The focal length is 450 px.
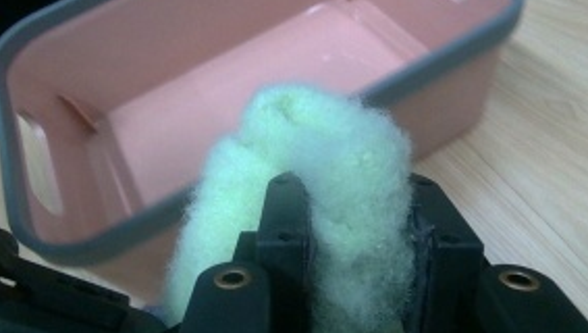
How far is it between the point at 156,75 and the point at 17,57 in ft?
0.30

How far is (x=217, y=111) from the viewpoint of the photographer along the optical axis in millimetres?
333

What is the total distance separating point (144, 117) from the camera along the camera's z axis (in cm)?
34.5

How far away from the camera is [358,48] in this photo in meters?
0.34

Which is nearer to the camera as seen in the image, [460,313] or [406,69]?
[460,313]

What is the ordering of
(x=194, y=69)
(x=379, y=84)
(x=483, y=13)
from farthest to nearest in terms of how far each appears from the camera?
(x=194, y=69) > (x=483, y=13) > (x=379, y=84)

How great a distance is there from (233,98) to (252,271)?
27.8 centimetres

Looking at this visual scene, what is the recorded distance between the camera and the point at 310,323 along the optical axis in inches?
3.10

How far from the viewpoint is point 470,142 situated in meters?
0.28

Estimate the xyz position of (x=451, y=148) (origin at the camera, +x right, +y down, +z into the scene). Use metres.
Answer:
(0.097, -0.011, 0.276)

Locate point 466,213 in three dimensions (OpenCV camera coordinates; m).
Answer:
(0.096, 0.026, 0.249)

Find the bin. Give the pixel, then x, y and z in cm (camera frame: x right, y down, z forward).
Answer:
[262,75], at (-2.3, -6.8, 34.6)

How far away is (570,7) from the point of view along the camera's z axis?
326 mm

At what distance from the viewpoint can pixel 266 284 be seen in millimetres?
67

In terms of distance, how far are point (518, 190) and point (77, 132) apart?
0.975 feet

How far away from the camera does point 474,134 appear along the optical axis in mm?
279

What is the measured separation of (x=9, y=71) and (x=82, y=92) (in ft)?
0.18

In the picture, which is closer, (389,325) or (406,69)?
(389,325)
